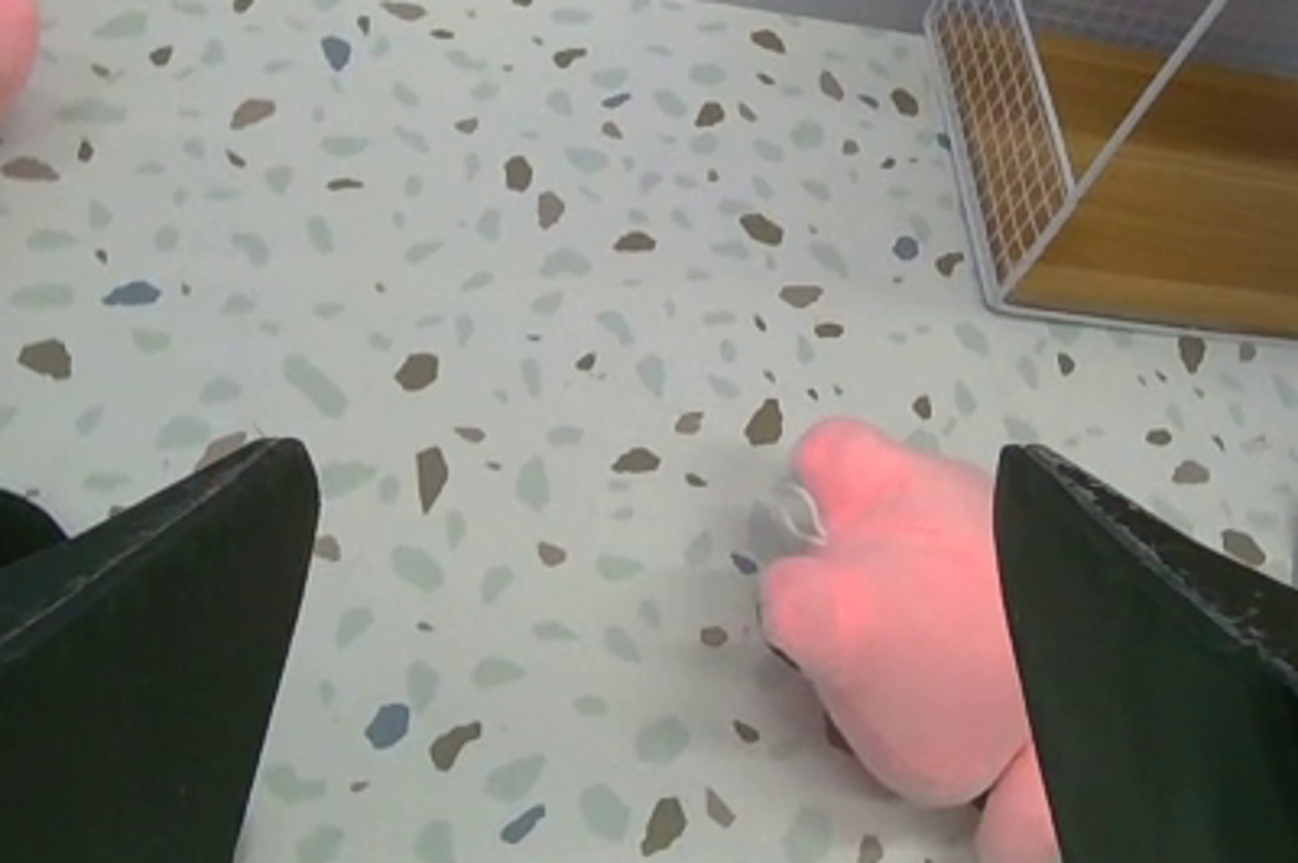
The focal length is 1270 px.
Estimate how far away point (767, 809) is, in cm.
42.5
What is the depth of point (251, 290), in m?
0.49
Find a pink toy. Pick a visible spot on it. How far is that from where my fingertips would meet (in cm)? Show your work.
Where the fingertips would meet: at (651, 479), depth ≈ 14.8 cm
Pink toy: at (890, 614), depth ≈ 39.3 cm
Forward = object depth − fingertip depth = 39.3 − 14.8 = 24.5 cm
Right of the fingertips ≈ 6.1 cm
Down from the fingertips ≈ 8.3 cm
Straight-line distance = √(forward² + right² + down²) = √(24.5² + 6.1² + 8.3²) = 26.6 cm
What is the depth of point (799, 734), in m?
0.44
